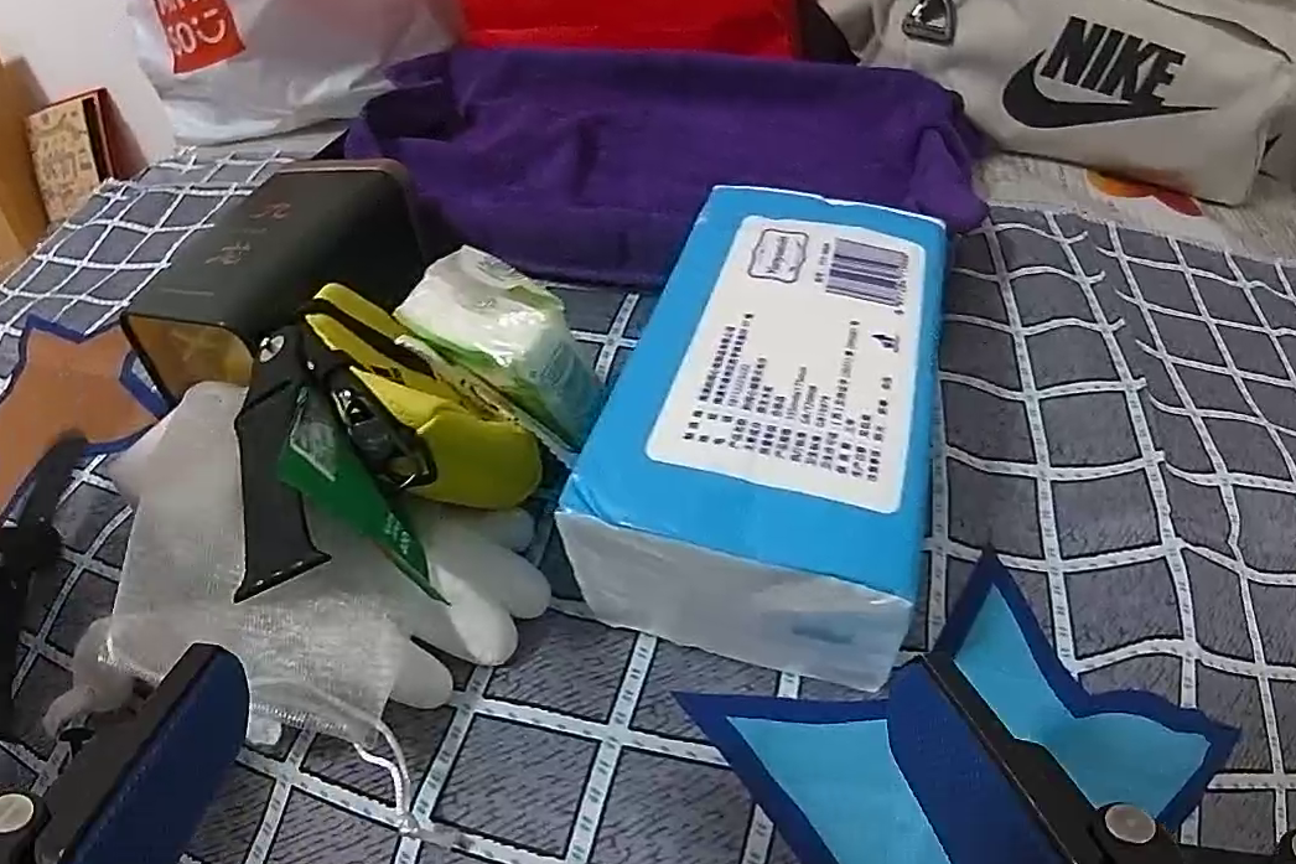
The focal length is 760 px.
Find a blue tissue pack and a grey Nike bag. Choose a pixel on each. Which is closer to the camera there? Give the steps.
Blue tissue pack: at (747, 495), depth ≈ 17.6 cm
Grey Nike bag: at (1112, 36), depth ≈ 31.1 cm
Compare the depths: 17.6 < 31.1
Closer to the camera: blue tissue pack
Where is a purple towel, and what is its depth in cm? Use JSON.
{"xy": [575, 165], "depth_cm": 39.5}
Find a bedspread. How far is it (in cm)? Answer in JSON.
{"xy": [1202, 450], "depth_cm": 21.8}
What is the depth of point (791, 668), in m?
0.20
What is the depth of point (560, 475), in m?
0.26
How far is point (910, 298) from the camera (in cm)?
21.5
